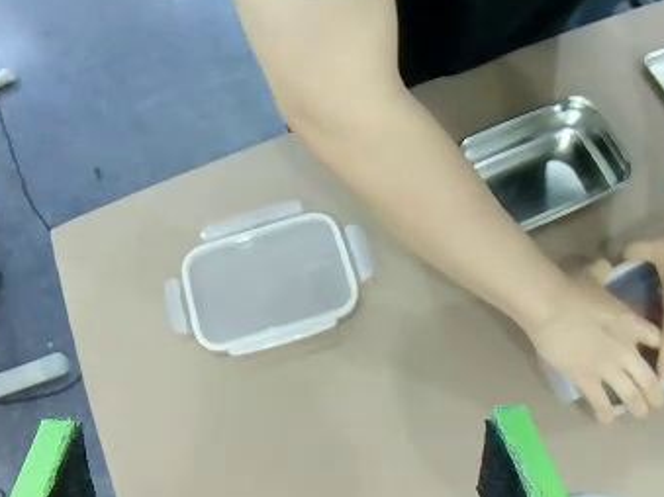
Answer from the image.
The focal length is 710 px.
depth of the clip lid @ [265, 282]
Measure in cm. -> 79.3
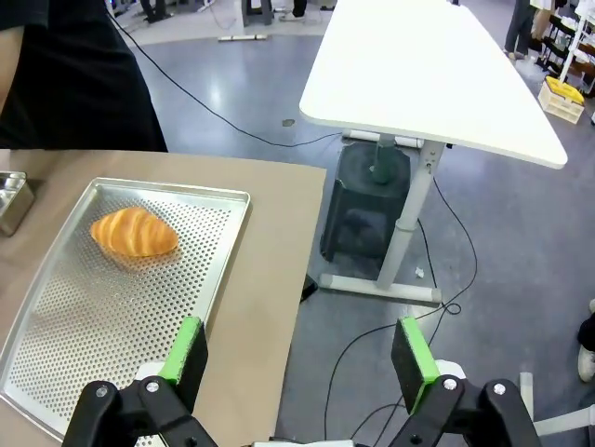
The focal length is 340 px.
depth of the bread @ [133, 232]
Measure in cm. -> 40.8
